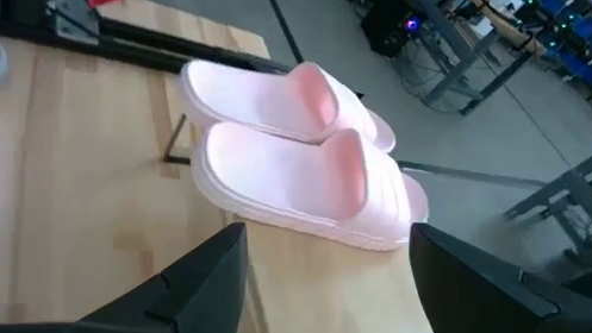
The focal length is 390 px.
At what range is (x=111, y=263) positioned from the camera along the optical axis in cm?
38.4

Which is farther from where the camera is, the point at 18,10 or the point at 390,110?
the point at 390,110

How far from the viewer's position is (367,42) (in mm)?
3494

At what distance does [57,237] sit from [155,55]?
31.9cm

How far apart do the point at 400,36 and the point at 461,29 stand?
491 mm

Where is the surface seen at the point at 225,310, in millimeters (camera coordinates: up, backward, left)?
(-30, -81, 15)

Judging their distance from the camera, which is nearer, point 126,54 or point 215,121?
point 215,121

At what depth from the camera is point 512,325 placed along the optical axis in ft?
0.215

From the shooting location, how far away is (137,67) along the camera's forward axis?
577 mm

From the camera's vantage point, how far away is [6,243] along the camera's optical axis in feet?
1.145

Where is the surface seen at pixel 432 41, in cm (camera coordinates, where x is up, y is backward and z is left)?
(110.8, -341.2, -120.9)

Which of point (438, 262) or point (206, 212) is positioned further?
point (206, 212)

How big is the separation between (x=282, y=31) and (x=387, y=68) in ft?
3.504

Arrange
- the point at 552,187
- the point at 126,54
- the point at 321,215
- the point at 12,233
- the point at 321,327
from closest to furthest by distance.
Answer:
the point at 321,327 → the point at 321,215 → the point at 12,233 → the point at 126,54 → the point at 552,187

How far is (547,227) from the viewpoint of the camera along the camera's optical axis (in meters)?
2.954

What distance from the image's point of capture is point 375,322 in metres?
0.314

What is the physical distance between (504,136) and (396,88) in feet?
4.564

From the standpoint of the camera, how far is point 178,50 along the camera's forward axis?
62.5cm

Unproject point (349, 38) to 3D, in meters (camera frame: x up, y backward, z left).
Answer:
(1.095, -3.329, -0.460)

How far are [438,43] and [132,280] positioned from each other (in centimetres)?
358.4

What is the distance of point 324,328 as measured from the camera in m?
0.286

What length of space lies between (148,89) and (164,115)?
50mm

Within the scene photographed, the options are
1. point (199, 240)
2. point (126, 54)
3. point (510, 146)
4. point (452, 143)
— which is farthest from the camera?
point (510, 146)
